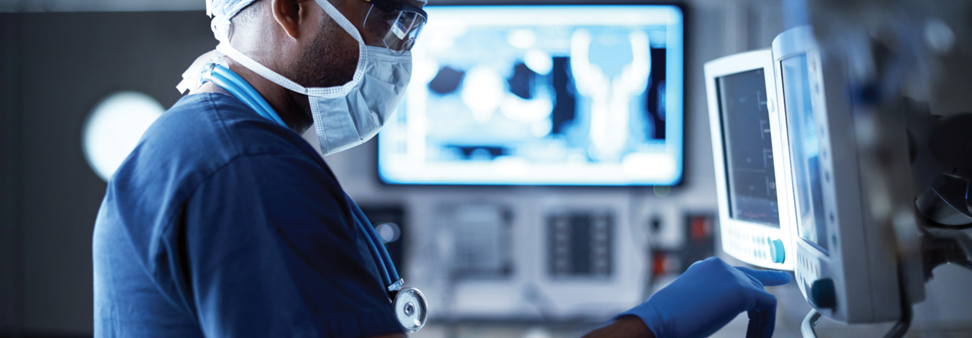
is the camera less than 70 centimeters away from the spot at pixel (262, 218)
Yes.

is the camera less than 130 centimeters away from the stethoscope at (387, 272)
Yes.

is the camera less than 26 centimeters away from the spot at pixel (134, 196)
No.

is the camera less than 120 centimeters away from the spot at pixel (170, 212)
Yes.

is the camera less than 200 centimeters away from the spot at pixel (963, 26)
Yes.

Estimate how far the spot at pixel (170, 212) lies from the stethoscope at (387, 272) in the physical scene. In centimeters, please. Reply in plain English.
The segment joining the stethoscope at (387, 272) and the spot at pixel (170, 212) has a length of 24.3 centimeters.

